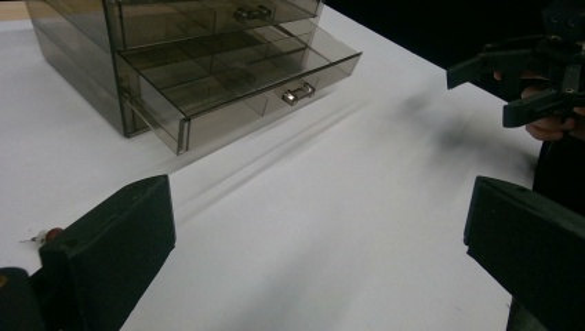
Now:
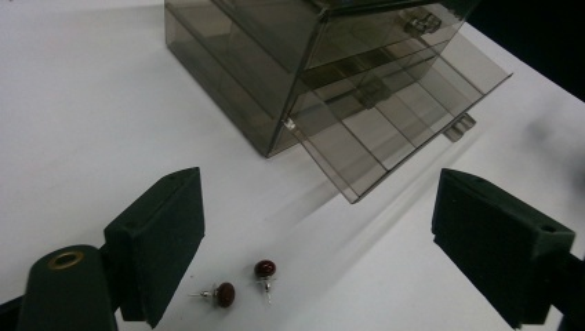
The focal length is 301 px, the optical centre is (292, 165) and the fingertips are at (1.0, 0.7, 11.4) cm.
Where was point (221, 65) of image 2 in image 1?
[78, 65]
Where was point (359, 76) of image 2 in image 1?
[207, 59]
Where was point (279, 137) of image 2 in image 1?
[130, 115]
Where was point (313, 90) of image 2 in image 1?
[134, 66]
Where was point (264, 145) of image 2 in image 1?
[120, 125]
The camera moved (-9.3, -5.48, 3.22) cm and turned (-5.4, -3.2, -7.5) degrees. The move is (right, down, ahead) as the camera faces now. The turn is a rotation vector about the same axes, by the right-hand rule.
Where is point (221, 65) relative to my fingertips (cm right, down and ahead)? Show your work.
Same point in image 1: (78, 65)
Lens distortion: small
With the camera's turn undone = (78, 65) rotated by (5.4, 3.2, 7.5) degrees = (111, 10)
Shift in x = 111 - 221 = -110 px
Pixels from centre = 111 - 292 = -181 px
Depth = (focal length × move right - pixels from centre × move ahead) / shift = (301 × (-9.3) - (-181) × 3.22) / (-110) = (-2799.3 - (-582.82)) / (-110) = -2216.48 / (-110) = 20.1 cm
Right of the camera = (x - centre x) × depth / focal length = (221 - 292) × 20.1 / 301 = -4.7 cm
Down from the camera = (y - centre y) × depth / focal length = (65 - 165) × 20.1 / 301 = -6.7 cm
Offset = (right, down, depth) - fingertips = (-4.7, -6.7, 20.1) - (1.0, 0.7, 11.4) = (-5.7, -7.4, 8.7) cm
Between the fingers? no
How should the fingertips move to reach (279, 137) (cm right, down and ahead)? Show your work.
Same point in image 1: (130, 115)
Lens distortion: small
With the camera's turn undone = (130, 115) rotated by (5.4, 3.2, 7.5) degrees = (157, 67)
Shift in x = 157 - 279 = -122 px
Pixels from centre = 157 - 292 = -135 px
Depth = (focal length × move right - pixels from centre × move ahead) / shift = (301 × (-9.3) - (-135) × 3.22) / (-122) = (-2799.3 - (-434.7)) / (-122) = -2364.6 / (-122) = 19.4 cm
Right of the camera = (x - centre x) × depth / focal length = (279 - 292) × 19.4 / 301 = -0.8 cm
Down from the camera = (y - centre y) × depth / focal length = (137 - 165) × 19.4 / 301 = -1.8 cm
Offset = (right, down, depth) - fingertips = (-0.8, -1.8, 19.4) - (1.0, 0.7, 11.4) = (-1.8, -2.5, 8.0) cm
Between the fingers? no
